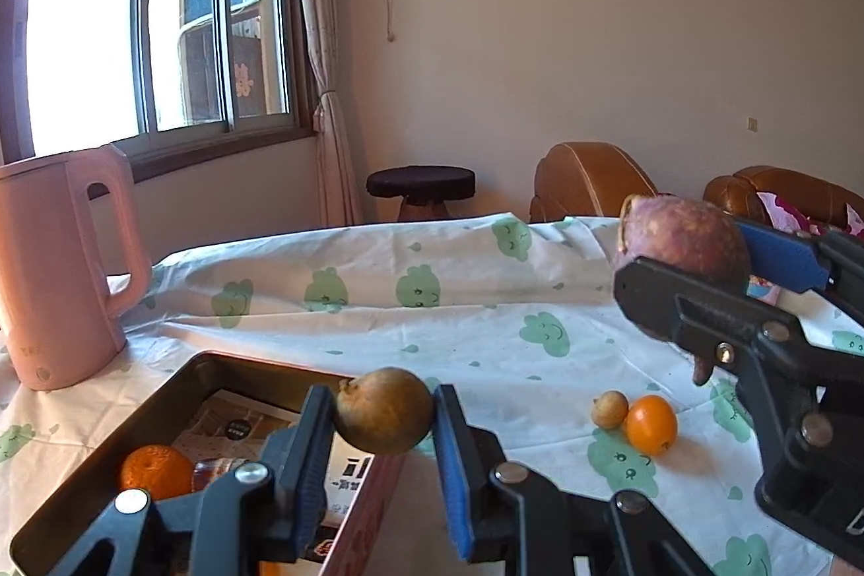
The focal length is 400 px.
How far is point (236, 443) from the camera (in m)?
0.24
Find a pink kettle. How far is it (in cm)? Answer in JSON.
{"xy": [57, 309], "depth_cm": 27.9}
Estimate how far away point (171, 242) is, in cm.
128.9
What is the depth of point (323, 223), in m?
2.40
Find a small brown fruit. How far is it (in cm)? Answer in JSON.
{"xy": [384, 414], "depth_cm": 10.2}
